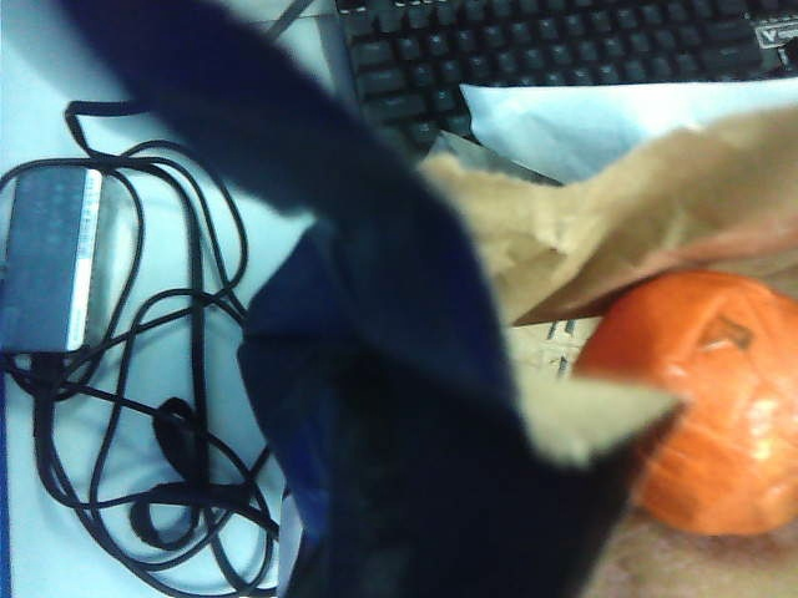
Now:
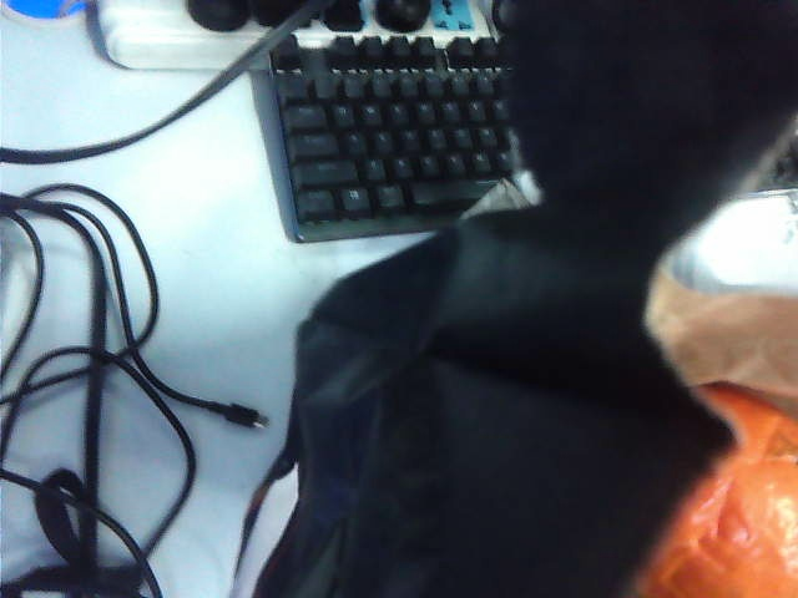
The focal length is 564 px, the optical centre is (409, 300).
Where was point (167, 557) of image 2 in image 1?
[271, 476]
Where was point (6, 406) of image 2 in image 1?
[122, 344]
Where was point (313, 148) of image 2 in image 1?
[381, 85]
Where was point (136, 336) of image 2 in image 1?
[230, 278]
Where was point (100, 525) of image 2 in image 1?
[211, 447]
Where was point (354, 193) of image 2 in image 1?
[424, 126]
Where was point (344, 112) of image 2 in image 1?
[410, 44]
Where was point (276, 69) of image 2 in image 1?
[340, 10]
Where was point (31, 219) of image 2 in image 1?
[130, 176]
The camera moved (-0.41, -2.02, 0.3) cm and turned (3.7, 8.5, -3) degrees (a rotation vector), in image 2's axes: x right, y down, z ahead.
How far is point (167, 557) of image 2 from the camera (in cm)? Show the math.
Same point in image 1: (271, 476)
Lens distortion: small
Without the rotation = (271, 476) rotated by (-3.7, -8.5, 3) degrees = (163, 517)
Disparity in y = 517 - 557 = -40 px
Pixels from centre = 517 - 300 = 217 px
Depth = (focal length × move down - pixels from centre × move ahead) / disparity = (564 × (-2.02) - 217 × 0.3) / (-40) = (-1139.28 - 65.1) / (-40) = -1204.38 / (-40) = 30.1 cm
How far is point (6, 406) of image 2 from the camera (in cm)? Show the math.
Same point in image 1: (122, 344)
Lens distortion: small
Without the rotation = (122, 344) rotated by (-3.7, -8.5, 3) degrees = (1, 368)
Disparity in y = 368 - 406 = -38 px
Pixels from centre = 368 - 300 = 68 px
Depth = (focal length × move down - pixels from centre × move ahead) / disparity = (564 × (-2.02) - 68 × 0.3) / (-38) = (-1139.28 - 20.4) / (-38) = -1159.68 / (-38) = 30.5 cm
